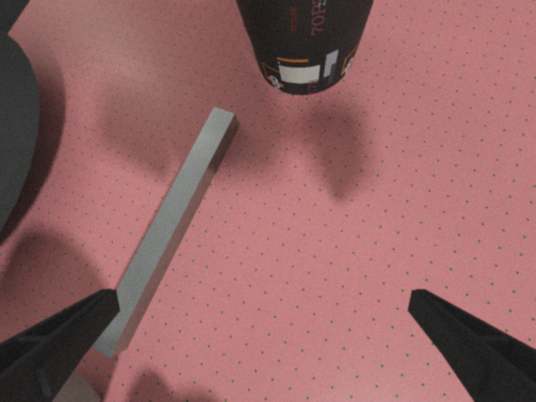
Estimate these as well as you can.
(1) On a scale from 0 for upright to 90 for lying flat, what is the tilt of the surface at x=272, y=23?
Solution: roughly 3 deg
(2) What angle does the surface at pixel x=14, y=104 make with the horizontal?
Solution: roughly 22 deg
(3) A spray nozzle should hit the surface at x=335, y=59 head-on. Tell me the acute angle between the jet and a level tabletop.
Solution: roughly 4 deg
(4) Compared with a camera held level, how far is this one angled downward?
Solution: roughly 74 deg
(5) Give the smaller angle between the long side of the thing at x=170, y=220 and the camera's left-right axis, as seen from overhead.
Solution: roughly 65 deg
